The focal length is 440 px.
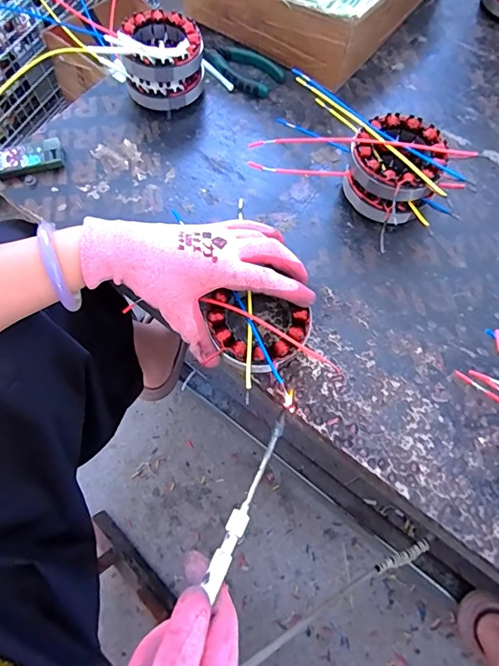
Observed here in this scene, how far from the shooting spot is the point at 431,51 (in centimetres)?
53.0

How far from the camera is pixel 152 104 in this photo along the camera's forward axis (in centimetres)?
46.7

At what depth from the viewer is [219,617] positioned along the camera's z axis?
28.6 cm

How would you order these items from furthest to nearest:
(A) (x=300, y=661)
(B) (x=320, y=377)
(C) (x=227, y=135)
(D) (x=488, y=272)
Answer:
1. (A) (x=300, y=661)
2. (C) (x=227, y=135)
3. (D) (x=488, y=272)
4. (B) (x=320, y=377)

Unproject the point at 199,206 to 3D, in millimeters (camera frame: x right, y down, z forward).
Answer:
(-51, -130, 441)

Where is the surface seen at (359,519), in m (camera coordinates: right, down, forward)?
(0.167, 0.281, 0.720)

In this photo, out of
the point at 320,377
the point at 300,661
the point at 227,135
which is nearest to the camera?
the point at 320,377

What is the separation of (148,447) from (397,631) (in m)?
0.53

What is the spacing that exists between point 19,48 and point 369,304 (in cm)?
99.1

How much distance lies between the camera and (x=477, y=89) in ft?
1.67

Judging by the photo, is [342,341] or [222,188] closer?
[342,341]

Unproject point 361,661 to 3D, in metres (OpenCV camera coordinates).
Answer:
(0.180, 0.525, 0.784)

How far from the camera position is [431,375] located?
0.39 m

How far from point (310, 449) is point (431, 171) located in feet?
2.07

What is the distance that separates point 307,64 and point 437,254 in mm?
266

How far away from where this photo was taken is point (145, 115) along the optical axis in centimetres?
47.8

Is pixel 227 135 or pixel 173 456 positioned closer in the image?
pixel 227 135

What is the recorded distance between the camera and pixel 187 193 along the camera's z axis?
444 millimetres

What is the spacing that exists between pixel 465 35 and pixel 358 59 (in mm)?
172

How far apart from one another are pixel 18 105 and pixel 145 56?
28.98 inches

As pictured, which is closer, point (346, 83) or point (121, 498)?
point (346, 83)

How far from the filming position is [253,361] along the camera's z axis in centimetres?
35.4

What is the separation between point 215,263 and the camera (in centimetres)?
33.0
